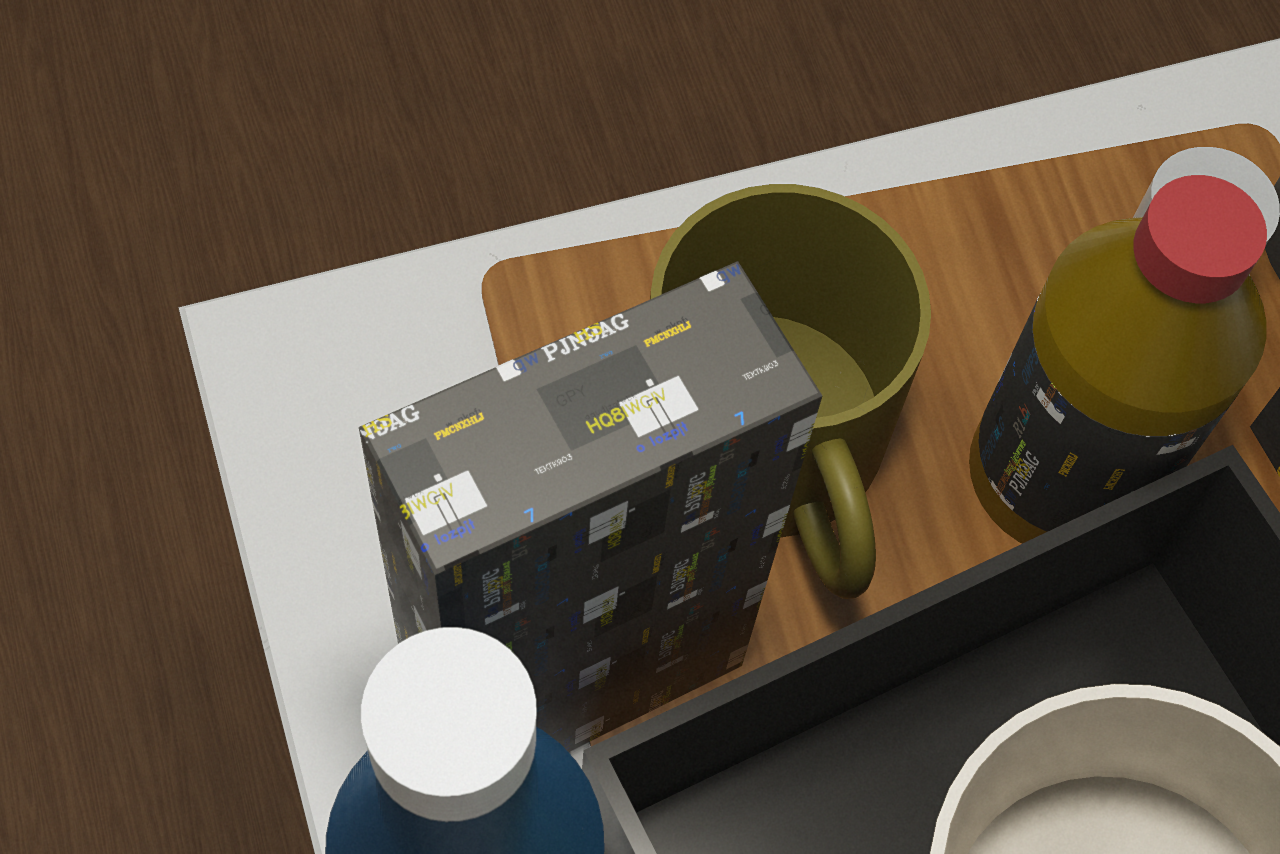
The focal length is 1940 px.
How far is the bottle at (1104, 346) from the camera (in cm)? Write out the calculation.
True size ≈ 5.9 cm
Edges: (1037, 299), (1214, 425)
Apparent size = sqrt((1214 - 1037)^2 + (425 - 299)^2) = 217 px
Depth = focal length * true size / apparent size = 1940 * 5.9 / 217 = 52.7 cm
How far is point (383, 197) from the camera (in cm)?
161.1
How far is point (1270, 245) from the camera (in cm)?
64.5
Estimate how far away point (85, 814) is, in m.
1.373
